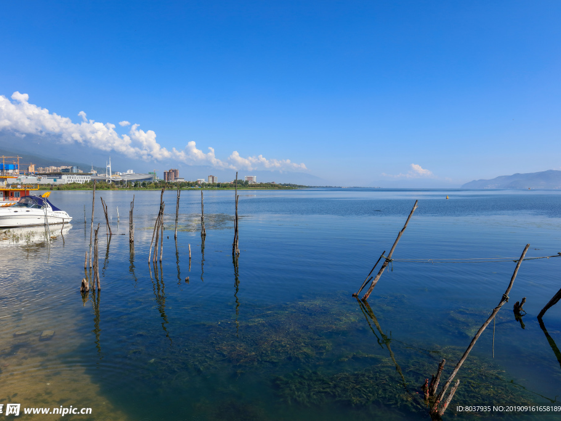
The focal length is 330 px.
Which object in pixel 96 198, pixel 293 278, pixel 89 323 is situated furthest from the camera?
pixel 96 198

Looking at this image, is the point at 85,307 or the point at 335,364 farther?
the point at 85,307

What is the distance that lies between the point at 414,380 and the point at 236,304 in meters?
6.98

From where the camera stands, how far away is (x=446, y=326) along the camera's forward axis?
11261mm

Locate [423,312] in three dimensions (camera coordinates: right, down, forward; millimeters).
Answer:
(5386, 3842, 12438)

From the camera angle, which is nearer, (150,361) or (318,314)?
(150,361)

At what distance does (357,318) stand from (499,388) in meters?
4.70

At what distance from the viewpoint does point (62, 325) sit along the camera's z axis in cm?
1054

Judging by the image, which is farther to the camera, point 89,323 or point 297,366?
point 89,323

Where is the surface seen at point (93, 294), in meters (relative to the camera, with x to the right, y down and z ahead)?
(-7.75, 3.50, 13.50)

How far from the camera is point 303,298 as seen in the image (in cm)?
1384

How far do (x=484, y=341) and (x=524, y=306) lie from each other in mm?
4281

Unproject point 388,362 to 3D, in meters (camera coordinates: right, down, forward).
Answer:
(2.98, 4.18, 9.07)

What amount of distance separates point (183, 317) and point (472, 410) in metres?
8.91

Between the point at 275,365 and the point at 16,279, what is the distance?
13635 millimetres

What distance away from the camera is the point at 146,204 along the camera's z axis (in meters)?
66.5

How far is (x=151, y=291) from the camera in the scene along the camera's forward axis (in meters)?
14.3

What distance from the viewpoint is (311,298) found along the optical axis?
45.7ft

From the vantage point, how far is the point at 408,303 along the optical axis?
13.4 m

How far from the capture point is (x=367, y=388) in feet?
26.1

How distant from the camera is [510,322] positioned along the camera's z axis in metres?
11.7

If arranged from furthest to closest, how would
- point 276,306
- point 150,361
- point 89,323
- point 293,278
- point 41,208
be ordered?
point 41,208 > point 293,278 > point 276,306 > point 89,323 > point 150,361

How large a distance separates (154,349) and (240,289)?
19.1ft
